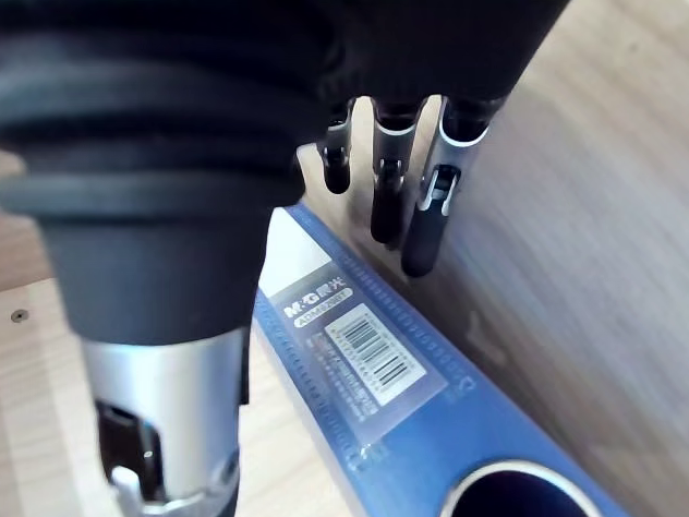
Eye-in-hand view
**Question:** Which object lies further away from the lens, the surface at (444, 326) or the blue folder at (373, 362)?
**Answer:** The surface at (444, 326) is farther.

